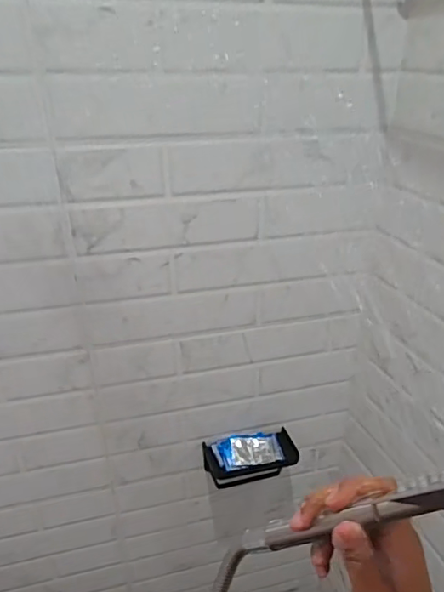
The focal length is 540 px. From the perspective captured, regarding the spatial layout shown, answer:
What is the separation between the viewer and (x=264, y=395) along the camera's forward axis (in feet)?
3.454

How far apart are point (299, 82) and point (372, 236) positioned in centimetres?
24.8

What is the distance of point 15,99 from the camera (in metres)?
0.775

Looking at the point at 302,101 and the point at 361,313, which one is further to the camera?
the point at 361,313

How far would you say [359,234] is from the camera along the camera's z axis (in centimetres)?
93.7

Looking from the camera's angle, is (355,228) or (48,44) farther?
(355,228)

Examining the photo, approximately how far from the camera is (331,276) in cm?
96.4

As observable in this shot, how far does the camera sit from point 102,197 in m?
0.842

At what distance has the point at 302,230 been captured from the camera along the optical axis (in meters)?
0.941

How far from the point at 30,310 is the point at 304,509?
0.646m

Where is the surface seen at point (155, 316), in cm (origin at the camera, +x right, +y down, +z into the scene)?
(-11.1, 4.7, 92.7)

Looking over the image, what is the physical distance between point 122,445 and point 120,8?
0.657m

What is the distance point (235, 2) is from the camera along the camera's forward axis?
0.814 m

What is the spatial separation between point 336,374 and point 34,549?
2.385 feet

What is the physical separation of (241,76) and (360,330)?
0.447m

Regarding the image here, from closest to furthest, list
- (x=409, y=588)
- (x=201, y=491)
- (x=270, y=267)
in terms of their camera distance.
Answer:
(x=409, y=588) < (x=270, y=267) < (x=201, y=491)

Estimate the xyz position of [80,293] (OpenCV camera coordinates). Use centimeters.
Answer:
(-21.9, 0.8, 87.2)

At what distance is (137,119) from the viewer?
826 millimetres

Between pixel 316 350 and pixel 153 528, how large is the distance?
51.9cm

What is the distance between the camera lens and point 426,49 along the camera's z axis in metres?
0.834

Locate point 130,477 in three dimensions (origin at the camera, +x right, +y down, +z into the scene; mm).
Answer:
(-185, 368, 1024)

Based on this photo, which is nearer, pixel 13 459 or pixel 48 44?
pixel 48 44

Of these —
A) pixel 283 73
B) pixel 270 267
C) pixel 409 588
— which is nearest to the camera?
pixel 409 588
